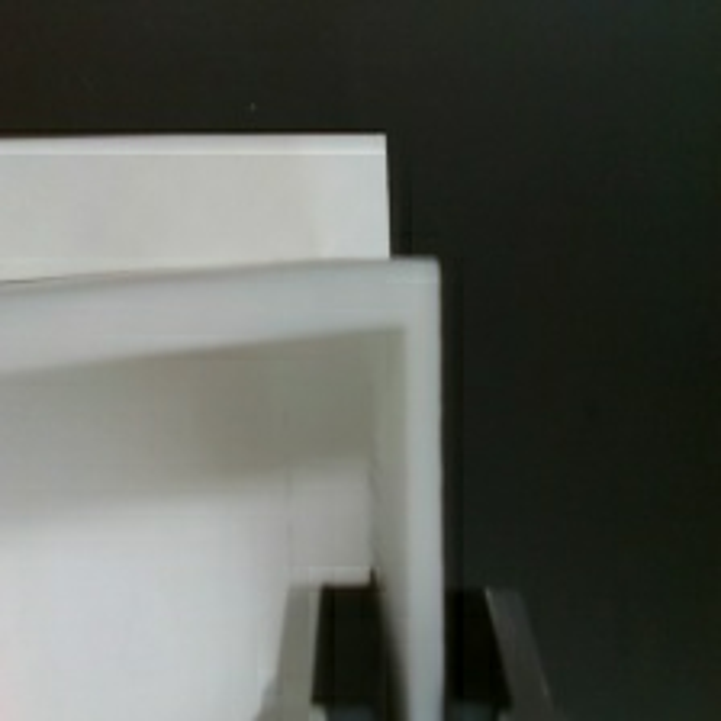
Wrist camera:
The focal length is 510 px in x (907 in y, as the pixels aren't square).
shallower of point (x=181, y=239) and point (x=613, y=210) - Point (x=181, y=239)
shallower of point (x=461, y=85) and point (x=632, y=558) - Point (x=461, y=85)
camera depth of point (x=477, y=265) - 19.4 centimetres
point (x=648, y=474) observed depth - 21.9 centimetres
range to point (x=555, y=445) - 20.7 centimetres
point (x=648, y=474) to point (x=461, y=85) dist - 12.4 centimetres
